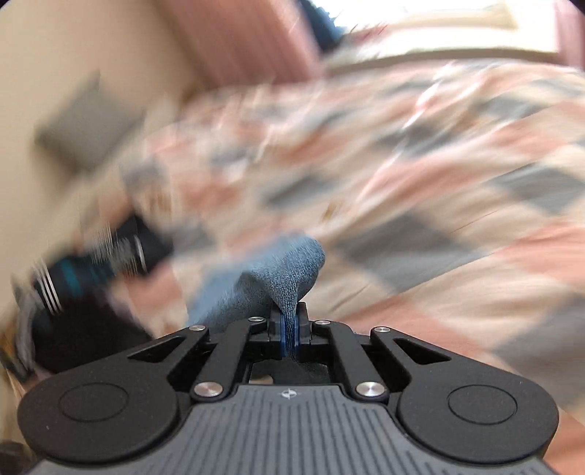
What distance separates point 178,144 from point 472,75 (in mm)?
835

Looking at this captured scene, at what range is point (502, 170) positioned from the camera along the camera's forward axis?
0.309m

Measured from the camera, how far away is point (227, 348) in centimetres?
7.7

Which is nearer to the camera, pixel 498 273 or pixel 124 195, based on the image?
pixel 498 273

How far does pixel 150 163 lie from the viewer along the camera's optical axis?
635 mm

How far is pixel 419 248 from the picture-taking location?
310 mm

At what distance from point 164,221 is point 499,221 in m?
0.635

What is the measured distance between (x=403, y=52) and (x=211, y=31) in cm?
97.9

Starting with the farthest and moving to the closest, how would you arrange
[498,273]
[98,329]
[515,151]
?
[98,329], [515,151], [498,273]

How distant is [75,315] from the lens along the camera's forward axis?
409 mm

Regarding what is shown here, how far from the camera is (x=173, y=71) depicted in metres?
1.139

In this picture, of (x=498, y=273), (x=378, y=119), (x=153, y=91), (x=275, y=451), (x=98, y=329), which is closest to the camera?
(x=275, y=451)

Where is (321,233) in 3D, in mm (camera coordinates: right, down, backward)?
(37, -26, -391)

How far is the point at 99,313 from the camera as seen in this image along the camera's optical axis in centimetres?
42.3

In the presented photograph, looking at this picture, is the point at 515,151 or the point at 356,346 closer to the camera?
the point at 356,346

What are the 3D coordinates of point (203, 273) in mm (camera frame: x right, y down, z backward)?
(-159, 38, -452)

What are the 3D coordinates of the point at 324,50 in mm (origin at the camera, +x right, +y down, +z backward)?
(181, -1297, -1422)

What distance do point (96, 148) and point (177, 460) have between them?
3.830 ft

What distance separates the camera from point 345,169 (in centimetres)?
45.6

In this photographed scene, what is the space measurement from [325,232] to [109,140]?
1002 millimetres

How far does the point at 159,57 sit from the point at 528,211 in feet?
5.308

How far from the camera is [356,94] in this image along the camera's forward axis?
2.059 feet
